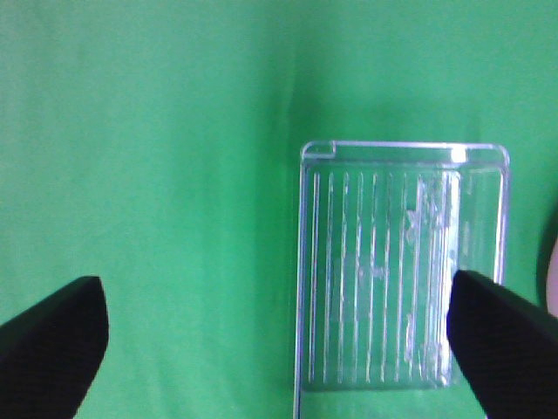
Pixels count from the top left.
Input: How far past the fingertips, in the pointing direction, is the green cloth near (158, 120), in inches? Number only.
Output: 8.0
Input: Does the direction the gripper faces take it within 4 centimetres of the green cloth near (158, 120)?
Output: No.
